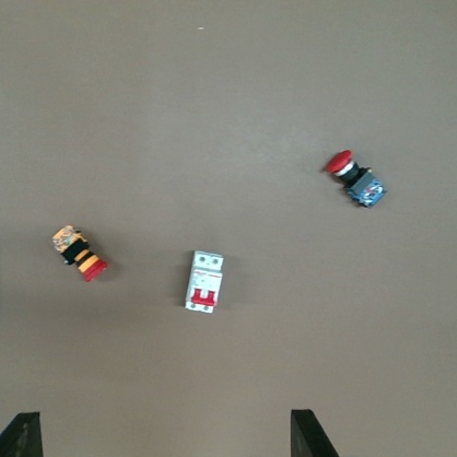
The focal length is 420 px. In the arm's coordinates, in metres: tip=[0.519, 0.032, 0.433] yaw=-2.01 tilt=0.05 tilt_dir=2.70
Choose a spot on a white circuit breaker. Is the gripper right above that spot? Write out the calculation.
White circuit breaker: pixel (207, 267)
Where the gripper would land: (182, 254)
Gap right in the image ≈ 0.032 m
Gap up in the image ≈ -0.010 m
Image right, in the arm's axes = (cos(yaw), sin(yaw)) = (cos(-2.01), sin(-2.01)) = (-0.425, -0.905)
Image up, in the arm's axes = (-sin(yaw), cos(yaw)) = (0.905, -0.425)
Move = gap right × image right + gap up × image up = 0.032 × (-0.425, -0.905) + (-0.010) × (0.905, -0.425) = (-0.023, -0.025) m
Target = tip + move = (0.519, 0.032) + (-0.023, -0.025) = (0.496, 0.007) m
Distance to move = √((-0.023)² + (-0.025)²) = 0.034 m
Lined up (within 0.02 m)? 0.034 ≥ 0.02, so no
